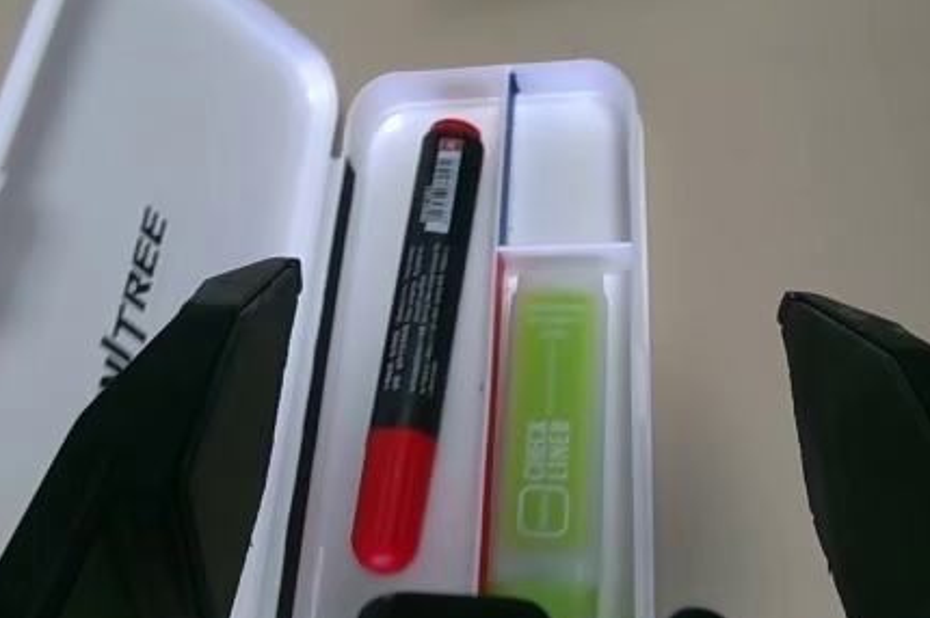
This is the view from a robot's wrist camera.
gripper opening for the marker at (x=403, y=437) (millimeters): 16
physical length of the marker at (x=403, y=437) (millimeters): 123
